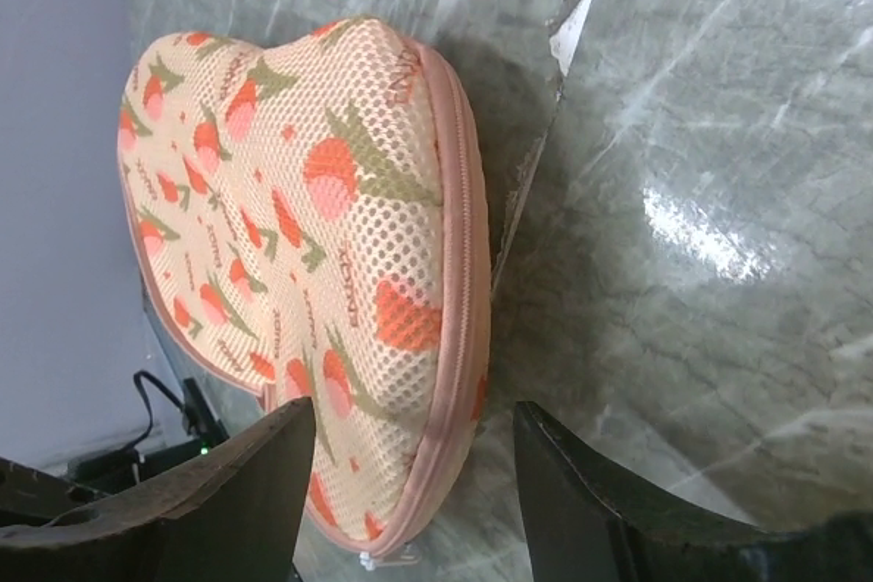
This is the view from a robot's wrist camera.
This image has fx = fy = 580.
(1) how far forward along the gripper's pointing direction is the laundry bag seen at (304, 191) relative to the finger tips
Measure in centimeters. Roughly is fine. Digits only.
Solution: 6
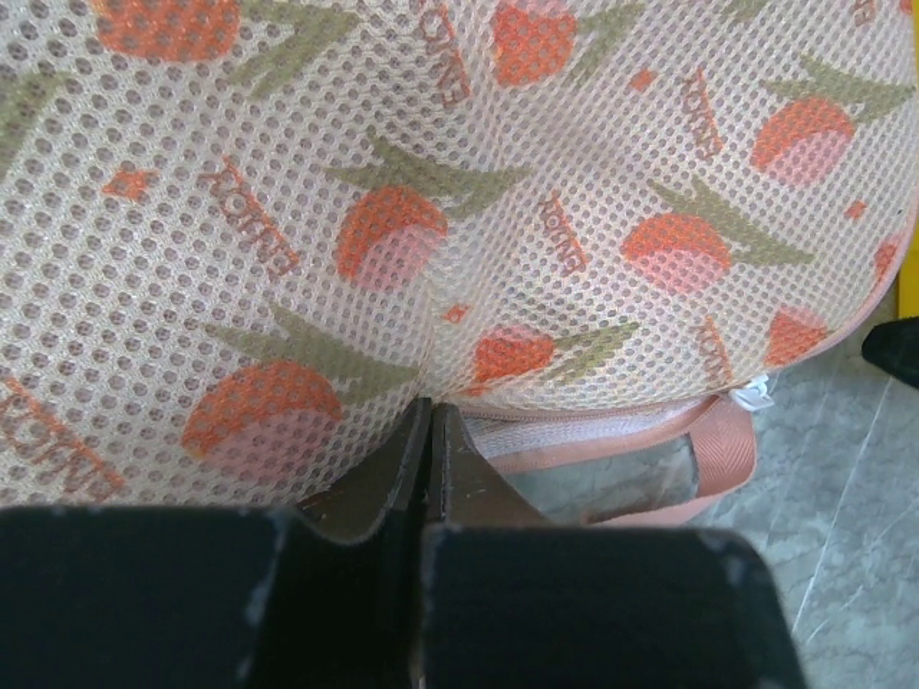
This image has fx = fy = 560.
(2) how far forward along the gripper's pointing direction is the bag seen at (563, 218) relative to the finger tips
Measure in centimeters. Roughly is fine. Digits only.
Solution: 3
